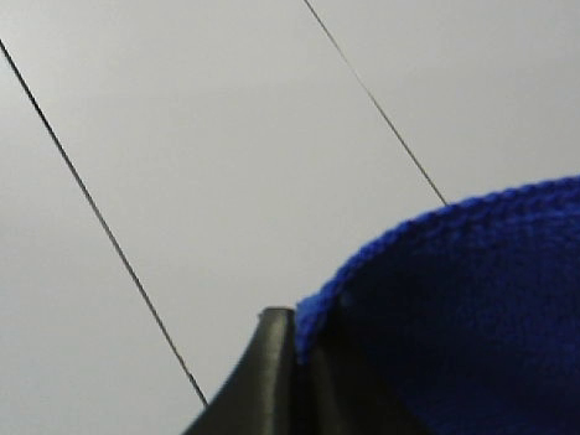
What depth does the camera see pixel (184, 161) at? roughly 81.5 centimetres
How much is the distance from pixel (139, 6) to pixel (279, 133)? roughly 27.0 centimetres
What is the true 3D distance from pixel (236, 3) to pixel (273, 48)? roughly 8.7 centimetres
Report the depth value at pixel (508, 115). roughly 85.0 centimetres
depth from camera for pixel (236, 3) roughly 86.3 centimetres
Report the depth value at pixel (273, 48). roughly 85.2 centimetres
